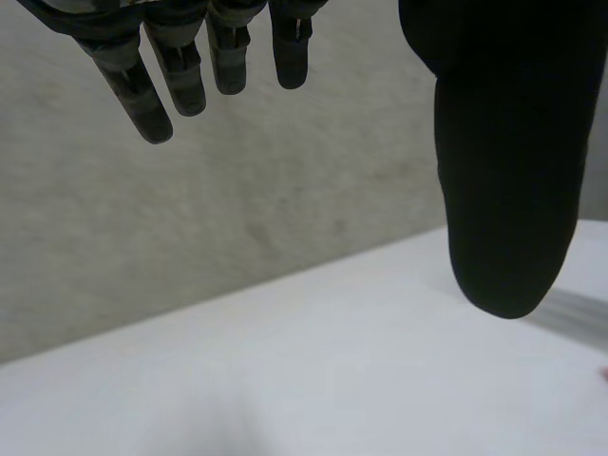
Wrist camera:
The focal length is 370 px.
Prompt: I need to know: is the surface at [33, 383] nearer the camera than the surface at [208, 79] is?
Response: Yes.

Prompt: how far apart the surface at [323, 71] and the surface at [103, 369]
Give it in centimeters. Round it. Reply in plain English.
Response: 65 cm

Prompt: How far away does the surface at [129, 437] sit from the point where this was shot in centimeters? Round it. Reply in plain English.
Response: Somewhere near 38 cm.

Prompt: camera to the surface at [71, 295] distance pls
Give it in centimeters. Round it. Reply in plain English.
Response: It's 63 cm away.

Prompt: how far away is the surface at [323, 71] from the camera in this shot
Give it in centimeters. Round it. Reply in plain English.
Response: It's 75 cm away.

